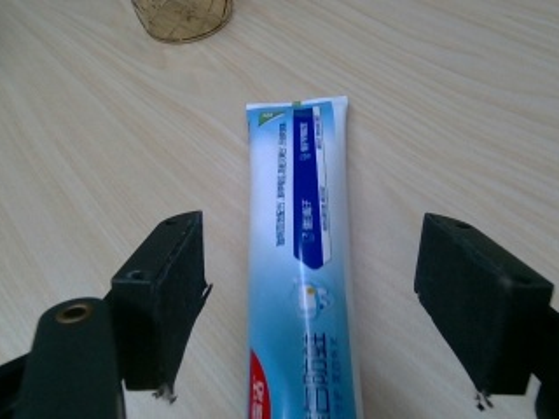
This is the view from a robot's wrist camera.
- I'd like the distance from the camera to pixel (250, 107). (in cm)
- Depth: 22.0 centimetres.
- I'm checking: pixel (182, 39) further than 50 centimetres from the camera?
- No
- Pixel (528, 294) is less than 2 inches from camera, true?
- No
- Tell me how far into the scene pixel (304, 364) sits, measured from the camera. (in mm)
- Approximately 124 millimetres.
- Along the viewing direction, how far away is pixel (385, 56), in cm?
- It's 24.4 centimetres away.
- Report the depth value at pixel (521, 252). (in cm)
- 16.7 centimetres or so.
